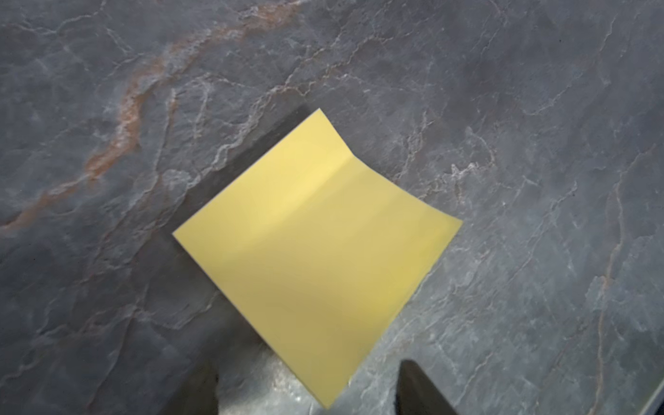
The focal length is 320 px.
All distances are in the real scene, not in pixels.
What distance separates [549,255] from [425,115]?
0.392ft

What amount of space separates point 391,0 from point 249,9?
8.0cm

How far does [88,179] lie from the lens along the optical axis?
0.105m

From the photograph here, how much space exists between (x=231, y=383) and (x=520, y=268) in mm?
172

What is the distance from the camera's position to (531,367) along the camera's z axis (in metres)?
0.203

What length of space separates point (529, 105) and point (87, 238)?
250 millimetres

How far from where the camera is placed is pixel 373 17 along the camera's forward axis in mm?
167

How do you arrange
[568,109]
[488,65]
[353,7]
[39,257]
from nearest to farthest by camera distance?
[39,257], [353,7], [488,65], [568,109]

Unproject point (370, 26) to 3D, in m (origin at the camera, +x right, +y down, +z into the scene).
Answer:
(0.019, -0.087, 0.165)

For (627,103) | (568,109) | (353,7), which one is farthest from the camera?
(627,103)

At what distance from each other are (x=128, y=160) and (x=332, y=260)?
87 mm

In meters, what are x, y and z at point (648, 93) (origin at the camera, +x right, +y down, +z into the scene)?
(0.261, -0.090, 0.294)

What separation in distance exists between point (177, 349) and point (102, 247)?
4.4 centimetres

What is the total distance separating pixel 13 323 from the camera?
0.308 ft

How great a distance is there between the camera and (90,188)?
0.345ft

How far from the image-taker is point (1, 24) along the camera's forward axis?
95mm

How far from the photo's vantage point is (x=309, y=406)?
13.8 centimetres

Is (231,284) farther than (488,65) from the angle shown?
No

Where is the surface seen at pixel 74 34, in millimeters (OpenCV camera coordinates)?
(-92, -58, 105)

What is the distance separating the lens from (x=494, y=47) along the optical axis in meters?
0.208

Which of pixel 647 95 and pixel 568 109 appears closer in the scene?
pixel 568 109

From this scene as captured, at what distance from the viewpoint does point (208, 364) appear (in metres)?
0.090

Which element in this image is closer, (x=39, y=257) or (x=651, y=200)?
(x=39, y=257)
